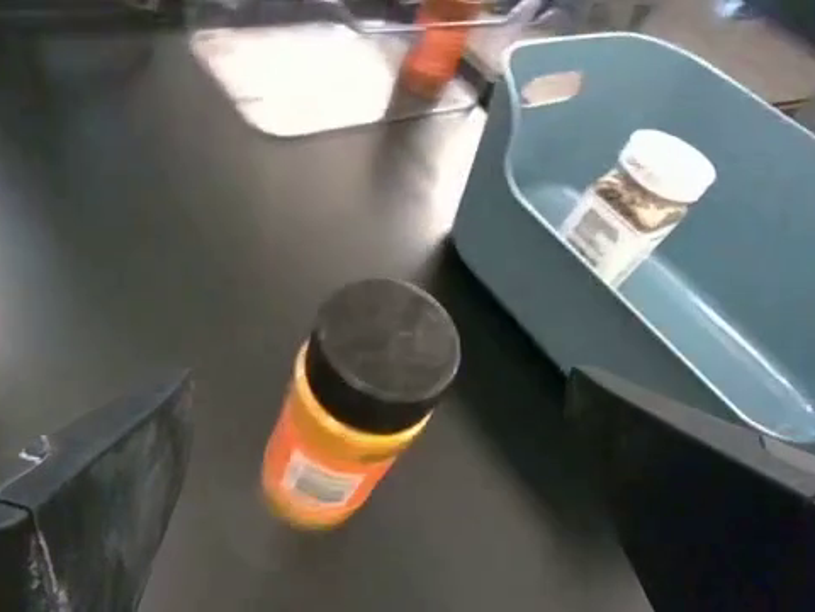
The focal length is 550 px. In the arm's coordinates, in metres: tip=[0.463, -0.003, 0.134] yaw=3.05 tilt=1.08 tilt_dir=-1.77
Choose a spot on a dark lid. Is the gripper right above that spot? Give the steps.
Dark lid: pixel (362, 400)
Spot straight below the gripper: (291, 582)
Gap right in the image ≈ 0.003 m
Gap up in the image ≈ 0.021 m
Image right, in the arm's axes = (cos(yaw), sin(yaw)) = (cos(3.05), sin(3.05)) = (-0.996, 0.091)
Image up, in the arm's axes = (-sin(yaw), cos(yaw)) = (-0.091, -0.996)
Move = gap right * image right + gap up * image up = 0.003 * (-0.996, 0.091) + 0.021 * (-0.091, -0.996) = (-0.005, -0.021) m
New position = tip + move = (0.463, -0.003) + (-0.005, -0.021) = (0.458, -0.024) m
Distance to move = sqrt((-0.005)^2 + (-0.021)^2) = 0.022 m
Lined up (within 0.02 m)? 0.022 >= 0.02, so no
